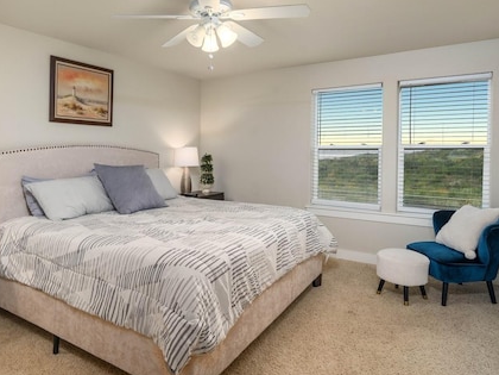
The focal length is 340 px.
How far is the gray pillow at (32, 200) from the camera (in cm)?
302.0
